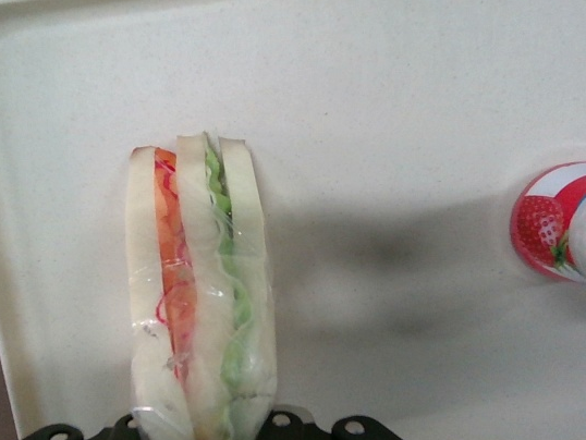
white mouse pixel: Not in frame.
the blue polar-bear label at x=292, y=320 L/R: No blue polar-bear label in this image.
